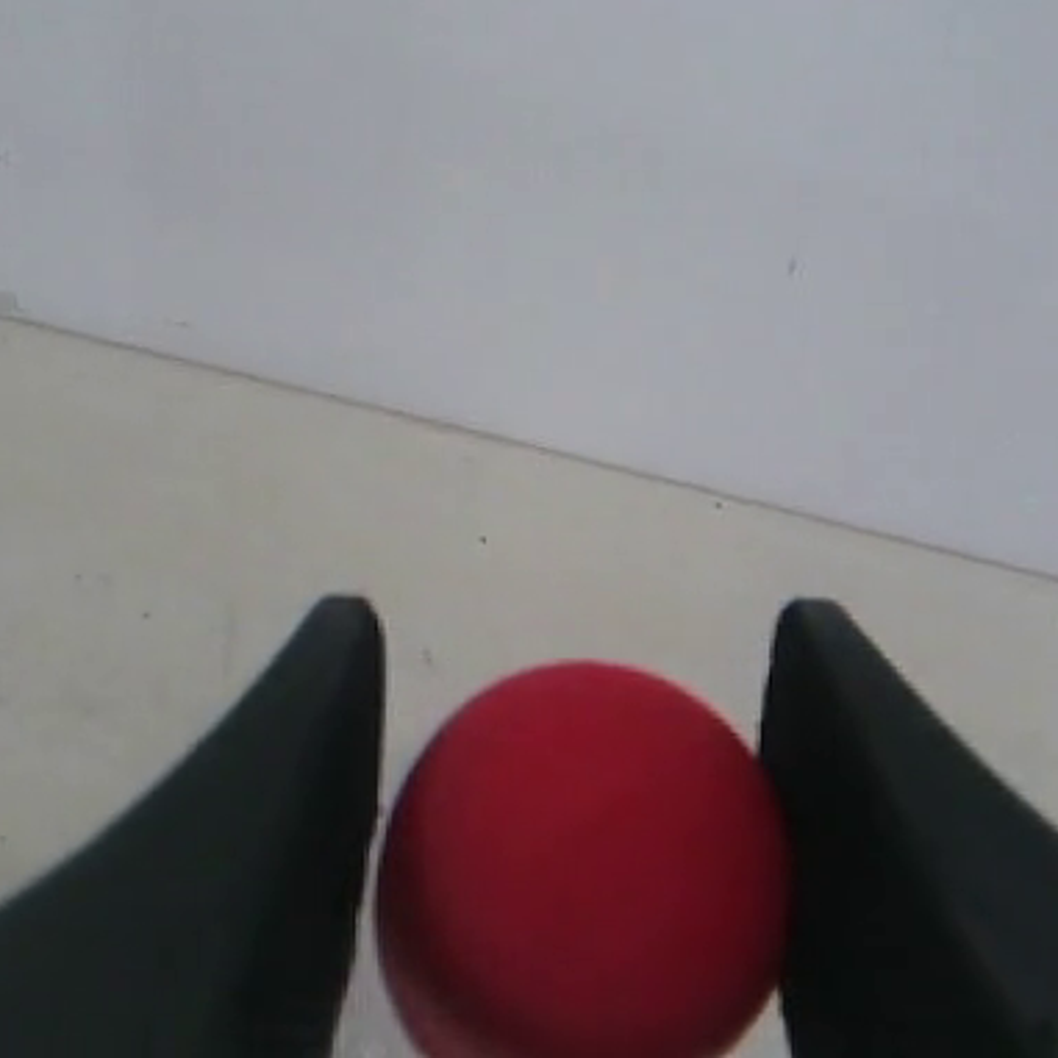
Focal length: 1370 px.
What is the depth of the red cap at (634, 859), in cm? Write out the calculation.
Physical span ~ 3.0 cm
Opposite edges: (381, 859), (787, 859)
Span in pixels = 787 - 381 = 406 px
Depth = focal length * physical span / span in pixels = 1370 * 3.0 / 406 = 10.1 cm
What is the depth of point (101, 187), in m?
0.355
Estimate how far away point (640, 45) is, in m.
0.298
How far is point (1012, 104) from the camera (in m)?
0.291
